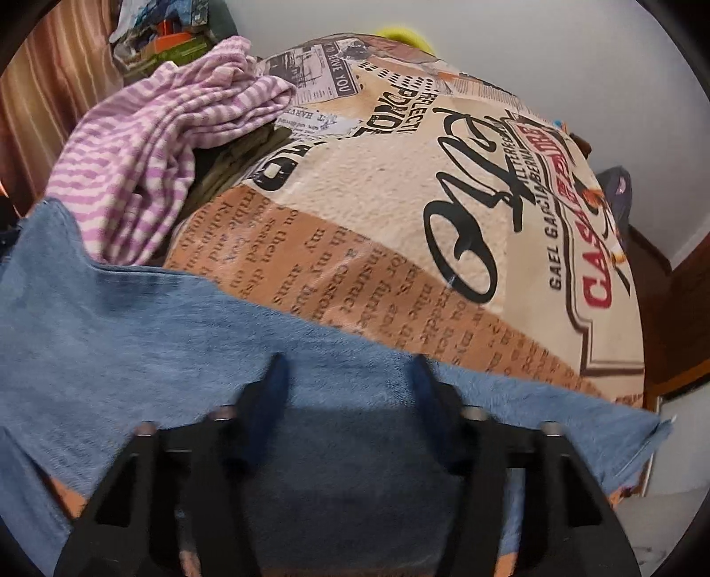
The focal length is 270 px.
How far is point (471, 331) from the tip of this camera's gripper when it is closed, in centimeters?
7.0

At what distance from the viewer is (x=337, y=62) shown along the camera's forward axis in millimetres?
341

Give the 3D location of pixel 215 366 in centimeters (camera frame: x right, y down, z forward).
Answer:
(-6.0, 3.3, 11.1)

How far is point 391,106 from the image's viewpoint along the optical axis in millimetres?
302

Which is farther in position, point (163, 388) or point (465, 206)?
point (465, 206)

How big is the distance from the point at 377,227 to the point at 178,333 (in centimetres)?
12.5

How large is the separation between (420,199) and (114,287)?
0.197 meters

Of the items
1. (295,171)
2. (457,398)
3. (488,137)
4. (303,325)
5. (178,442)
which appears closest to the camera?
(178,442)

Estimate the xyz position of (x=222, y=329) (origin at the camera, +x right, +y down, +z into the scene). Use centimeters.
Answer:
(-6.1, 1.6, 12.2)

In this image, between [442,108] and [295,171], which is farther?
[442,108]

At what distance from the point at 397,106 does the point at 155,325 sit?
0.366 meters

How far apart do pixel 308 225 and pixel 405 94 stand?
312mm

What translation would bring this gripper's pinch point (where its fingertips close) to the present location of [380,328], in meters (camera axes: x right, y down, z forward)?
(0.016, -0.019, 0.009)

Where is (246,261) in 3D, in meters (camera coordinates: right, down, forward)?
(-0.060, -0.020, 0.154)

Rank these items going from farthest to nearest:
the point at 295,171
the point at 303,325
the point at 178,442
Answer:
the point at 295,171
the point at 303,325
the point at 178,442

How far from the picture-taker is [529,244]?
0.155 metres

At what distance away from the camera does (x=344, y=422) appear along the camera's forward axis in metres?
0.100

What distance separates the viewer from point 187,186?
0.500 feet

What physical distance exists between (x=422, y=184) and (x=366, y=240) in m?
0.059

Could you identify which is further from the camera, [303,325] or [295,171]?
[295,171]

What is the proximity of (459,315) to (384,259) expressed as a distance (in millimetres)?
52

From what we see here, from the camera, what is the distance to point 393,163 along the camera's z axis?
0.575 ft

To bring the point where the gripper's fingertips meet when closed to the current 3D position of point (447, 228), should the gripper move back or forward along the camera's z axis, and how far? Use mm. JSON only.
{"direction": "forward", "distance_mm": 26}

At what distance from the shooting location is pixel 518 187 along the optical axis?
0.173m

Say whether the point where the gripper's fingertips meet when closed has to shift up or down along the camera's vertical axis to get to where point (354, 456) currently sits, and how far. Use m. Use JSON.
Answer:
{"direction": "down", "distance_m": 0.025}

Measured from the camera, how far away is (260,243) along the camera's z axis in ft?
0.515

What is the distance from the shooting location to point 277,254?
15.4 cm
